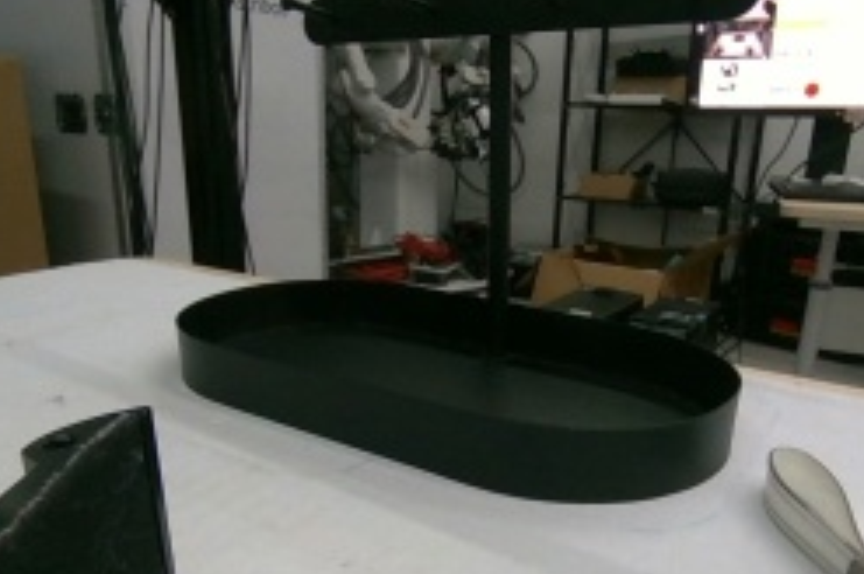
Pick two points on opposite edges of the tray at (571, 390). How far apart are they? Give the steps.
Physical size ≈ 25.1 cm
Edge pixels: (179, 342), (727, 437)
Size in the image = √((727 − 179)² + (437 − 342)²) = 556 px
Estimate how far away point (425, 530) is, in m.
0.259
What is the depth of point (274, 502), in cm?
27.4
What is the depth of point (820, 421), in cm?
35.9
